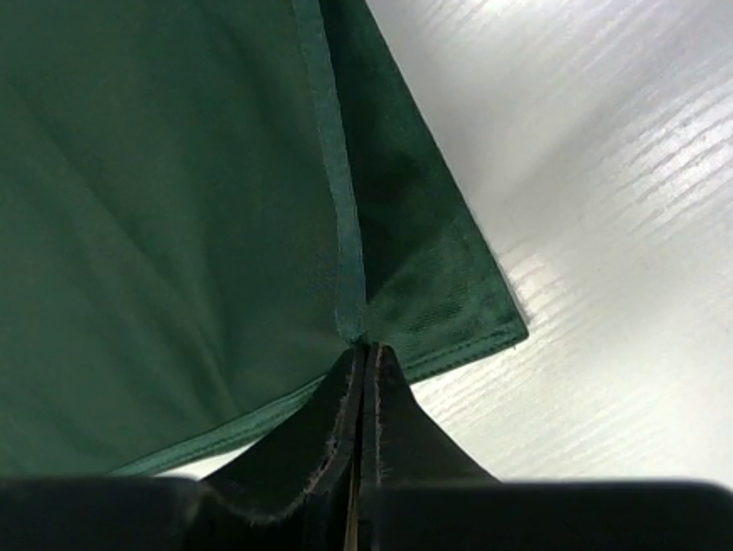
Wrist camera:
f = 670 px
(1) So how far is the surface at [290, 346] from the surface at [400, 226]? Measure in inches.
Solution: That's roughly 2.2 inches.
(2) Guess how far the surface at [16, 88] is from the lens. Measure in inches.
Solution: I'd estimate 8.7 inches.
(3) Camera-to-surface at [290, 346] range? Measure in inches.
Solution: It's about 8.8 inches away.
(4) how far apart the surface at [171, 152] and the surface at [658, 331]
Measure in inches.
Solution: That's roughly 6.5 inches.
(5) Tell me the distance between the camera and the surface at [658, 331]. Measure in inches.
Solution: Maybe 8.1 inches.
